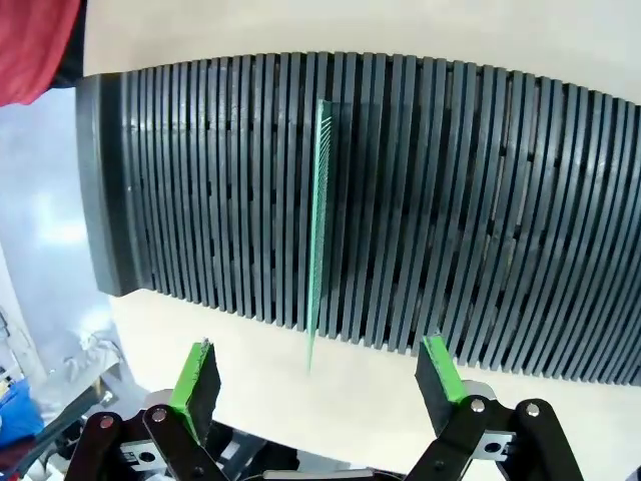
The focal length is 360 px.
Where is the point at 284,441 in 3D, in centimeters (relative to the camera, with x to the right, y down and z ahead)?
(-3.7, 20.3, 33.9)

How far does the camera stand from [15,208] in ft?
6.53

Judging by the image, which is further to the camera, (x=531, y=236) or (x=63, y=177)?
(x=63, y=177)

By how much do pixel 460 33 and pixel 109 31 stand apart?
28.2 centimetres

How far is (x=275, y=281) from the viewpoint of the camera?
0.24 metres

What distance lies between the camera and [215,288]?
26.6cm

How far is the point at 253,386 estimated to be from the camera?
315 millimetres

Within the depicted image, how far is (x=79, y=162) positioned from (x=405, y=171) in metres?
0.24

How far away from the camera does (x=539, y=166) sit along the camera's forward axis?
166mm

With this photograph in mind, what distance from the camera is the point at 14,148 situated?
1.77 m

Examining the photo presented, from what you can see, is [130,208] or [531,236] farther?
[130,208]

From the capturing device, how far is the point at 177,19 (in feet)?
0.72

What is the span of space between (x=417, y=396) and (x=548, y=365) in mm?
101

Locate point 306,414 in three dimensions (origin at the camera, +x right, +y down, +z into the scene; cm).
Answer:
(-1.2, 15.3, 30.6)

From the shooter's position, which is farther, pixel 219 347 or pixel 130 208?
pixel 219 347

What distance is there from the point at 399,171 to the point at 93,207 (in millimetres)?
226

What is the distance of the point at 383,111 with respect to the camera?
18.7 cm

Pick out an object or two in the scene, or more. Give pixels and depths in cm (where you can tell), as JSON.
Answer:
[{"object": "rack", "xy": [481, 200], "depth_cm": 18.4}, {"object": "board", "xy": [321, 221]}]
